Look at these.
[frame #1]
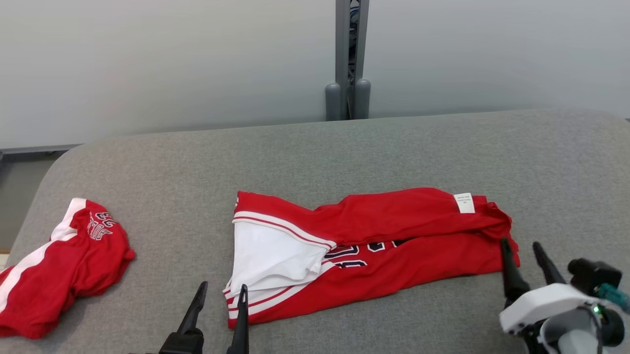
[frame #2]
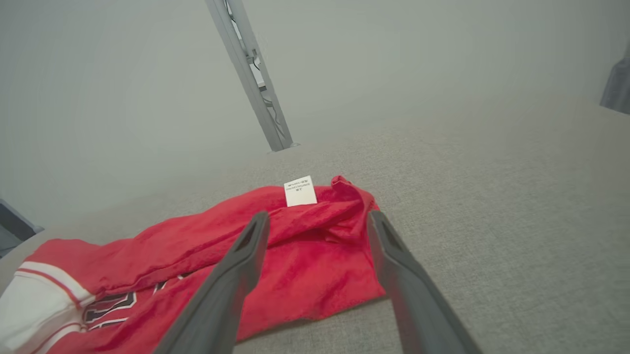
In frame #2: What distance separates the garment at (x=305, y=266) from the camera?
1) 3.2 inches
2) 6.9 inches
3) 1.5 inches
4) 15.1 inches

2)

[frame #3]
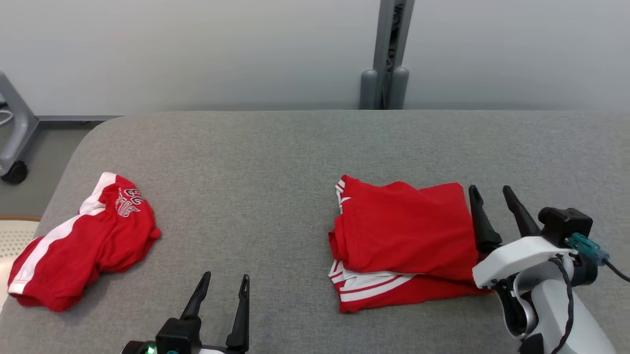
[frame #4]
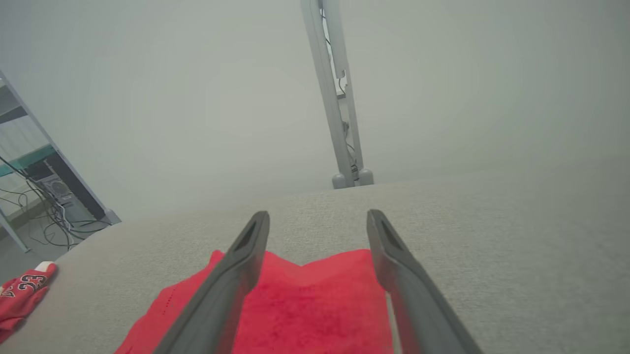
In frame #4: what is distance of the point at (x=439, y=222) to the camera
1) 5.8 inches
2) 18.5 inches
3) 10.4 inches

3)

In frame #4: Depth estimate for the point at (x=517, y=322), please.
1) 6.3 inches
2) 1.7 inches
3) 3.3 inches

1)

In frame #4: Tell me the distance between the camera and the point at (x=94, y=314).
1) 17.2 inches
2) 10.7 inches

2)

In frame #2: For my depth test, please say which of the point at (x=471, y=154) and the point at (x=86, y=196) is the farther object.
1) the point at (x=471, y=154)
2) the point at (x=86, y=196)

2)

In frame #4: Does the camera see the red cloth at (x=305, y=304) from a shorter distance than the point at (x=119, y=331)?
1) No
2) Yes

2)

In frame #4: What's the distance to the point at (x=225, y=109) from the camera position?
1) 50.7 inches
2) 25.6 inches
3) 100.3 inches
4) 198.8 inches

2)

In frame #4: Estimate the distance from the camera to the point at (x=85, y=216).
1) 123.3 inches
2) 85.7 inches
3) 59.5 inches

3)

